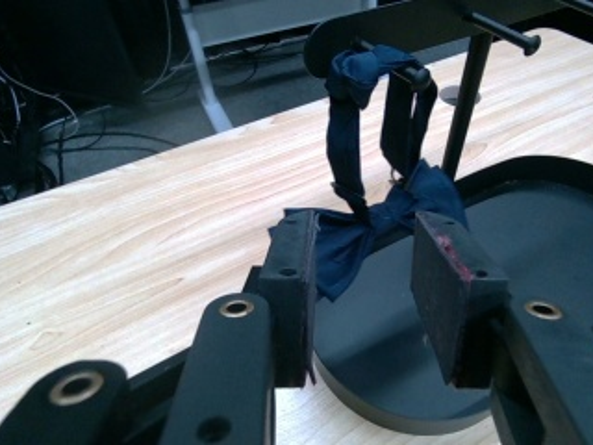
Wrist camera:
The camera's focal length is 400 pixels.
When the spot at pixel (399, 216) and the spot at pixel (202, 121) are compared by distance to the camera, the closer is the spot at pixel (399, 216).
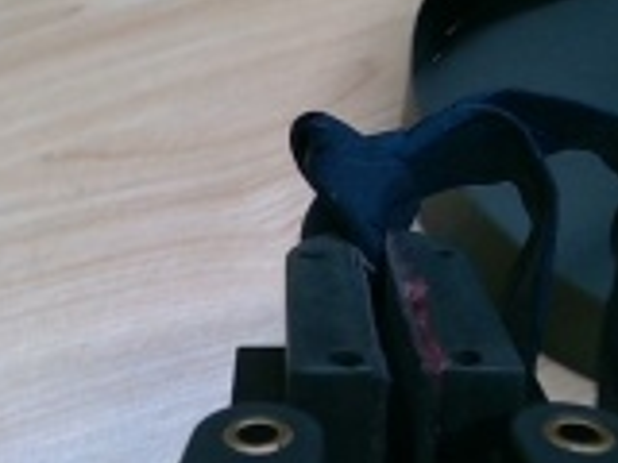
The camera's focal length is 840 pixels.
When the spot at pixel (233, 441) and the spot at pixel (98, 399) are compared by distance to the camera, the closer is the spot at pixel (233, 441).
